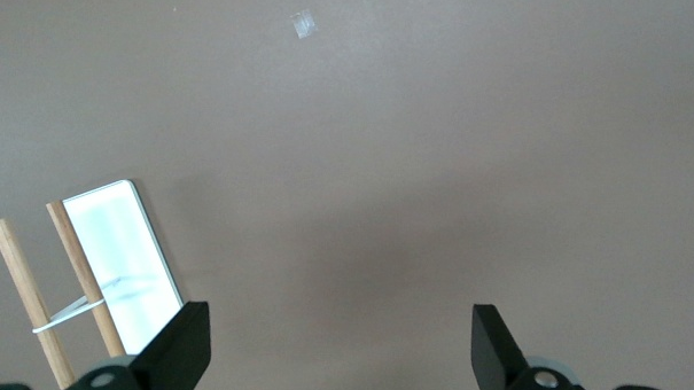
- does the tool need to go right to center on the wooden stick near (14, 257)
A: Yes
B: No
- B
- How far does the TCP still need to travel forward to reach the level of the wooden stick near (14, 257)?
A: 0.271 metres
B: 0.602 metres
C: 0.182 metres
D: 0.404 metres
- A
